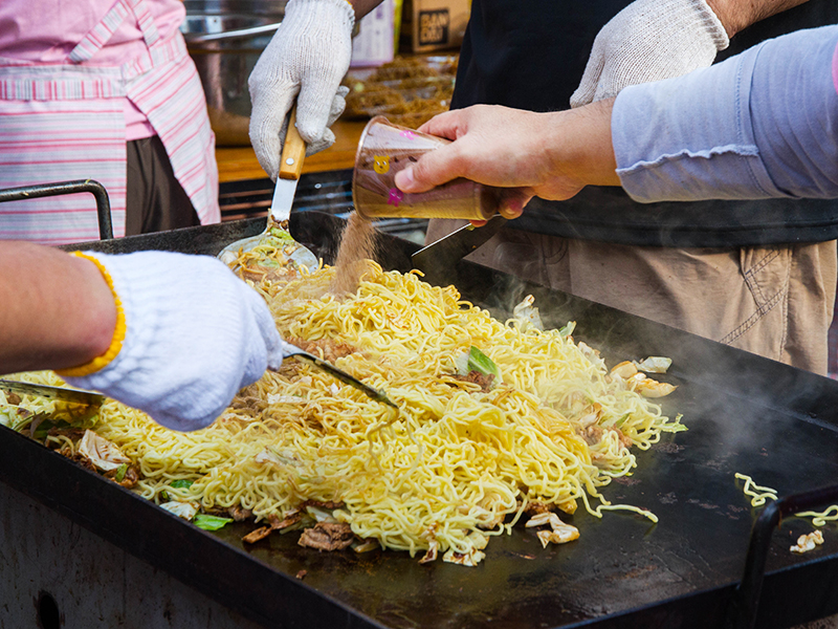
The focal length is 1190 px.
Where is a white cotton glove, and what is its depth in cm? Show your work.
Position in the image: (183, 338)
Edge pixels: (139, 254), (221, 411)
Apparent size = sqrt((221 - 139)**2 + (411 - 254)**2) = 177 px
Actual size ~ 12.7 cm
Distance = focal length * actual size / apparent size = 1190 * 12.7 / 177 = 85.4 cm
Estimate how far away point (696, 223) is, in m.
1.361
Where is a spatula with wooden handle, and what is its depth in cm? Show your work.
Position in the image: (281, 210)
Edge pixels: (270, 258), (295, 107)
Apparent size = sqrt((295 - 270)**2 + (258 - 107)**2) = 153 px
Actual size ~ 18.9 cm
Distance = focal length * actual size / apparent size = 1190 * 18.9 / 153 = 147.0 cm
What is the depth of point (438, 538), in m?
1.026
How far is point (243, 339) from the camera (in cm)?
87.2
